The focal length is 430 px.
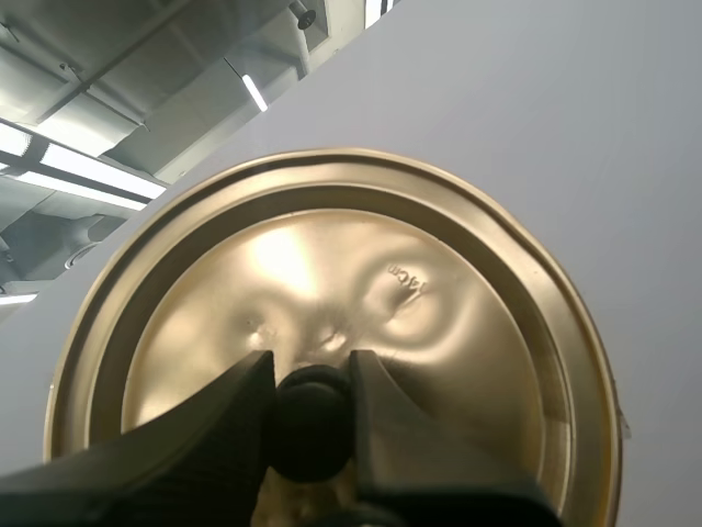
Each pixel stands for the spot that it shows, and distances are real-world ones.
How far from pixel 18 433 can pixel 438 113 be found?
34.4 centimetres

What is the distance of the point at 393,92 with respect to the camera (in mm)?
307

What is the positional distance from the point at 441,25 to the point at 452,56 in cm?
2.6

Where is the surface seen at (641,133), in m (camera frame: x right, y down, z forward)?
(0.202, -0.088, 0.301)

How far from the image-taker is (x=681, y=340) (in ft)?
0.900

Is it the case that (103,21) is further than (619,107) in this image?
Yes

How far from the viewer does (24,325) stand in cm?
27.3

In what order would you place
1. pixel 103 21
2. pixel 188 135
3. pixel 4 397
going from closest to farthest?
pixel 4 397 → pixel 103 21 → pixel 188 135

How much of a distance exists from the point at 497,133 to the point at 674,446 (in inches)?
9.08

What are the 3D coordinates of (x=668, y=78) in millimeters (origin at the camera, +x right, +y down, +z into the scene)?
(225, -129, 305)

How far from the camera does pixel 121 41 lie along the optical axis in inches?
54.06

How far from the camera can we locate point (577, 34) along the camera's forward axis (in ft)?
1.027

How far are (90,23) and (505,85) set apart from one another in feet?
4.782

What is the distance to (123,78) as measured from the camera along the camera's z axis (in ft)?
4.838

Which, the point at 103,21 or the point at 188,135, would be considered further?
the point at 188,135

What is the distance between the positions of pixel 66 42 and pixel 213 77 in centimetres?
48.1

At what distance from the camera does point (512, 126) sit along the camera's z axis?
304mm

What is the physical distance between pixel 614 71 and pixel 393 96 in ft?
0.532

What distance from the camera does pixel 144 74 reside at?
149.2cm

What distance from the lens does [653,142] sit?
0.982 ft

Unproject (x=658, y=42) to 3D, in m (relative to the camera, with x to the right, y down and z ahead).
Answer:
(0.221, -0.157, 0.310)

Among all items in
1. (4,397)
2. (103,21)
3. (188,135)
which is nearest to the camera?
(4,397)

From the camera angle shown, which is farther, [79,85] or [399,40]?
[79,85]
